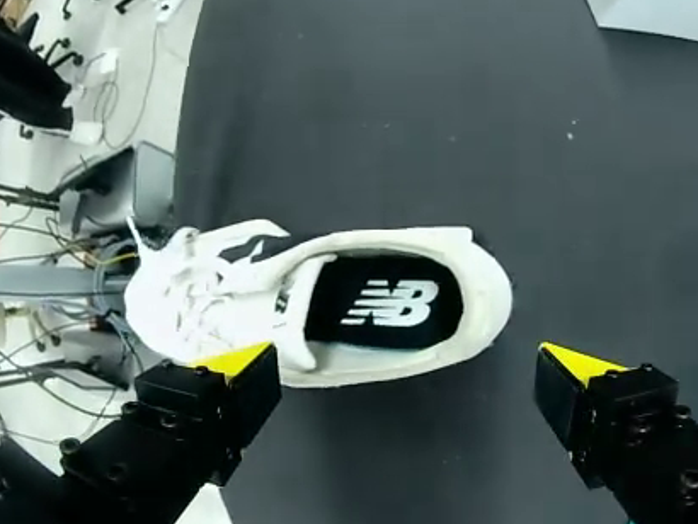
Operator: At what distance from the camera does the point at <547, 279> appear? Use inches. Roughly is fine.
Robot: 9 in
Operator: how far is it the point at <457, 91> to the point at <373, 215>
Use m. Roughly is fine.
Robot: 0.12 m
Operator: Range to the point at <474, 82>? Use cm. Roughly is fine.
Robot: 25 cm
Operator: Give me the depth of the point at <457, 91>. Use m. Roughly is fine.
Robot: 0.25 m
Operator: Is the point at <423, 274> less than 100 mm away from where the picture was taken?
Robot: no
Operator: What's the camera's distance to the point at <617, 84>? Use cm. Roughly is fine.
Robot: 22 cm
